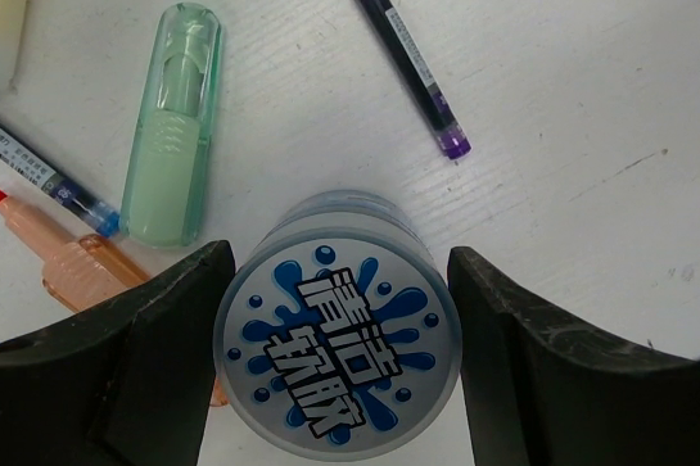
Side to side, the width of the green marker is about 24 mm.
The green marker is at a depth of 177 mm.
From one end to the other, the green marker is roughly 85 mm.
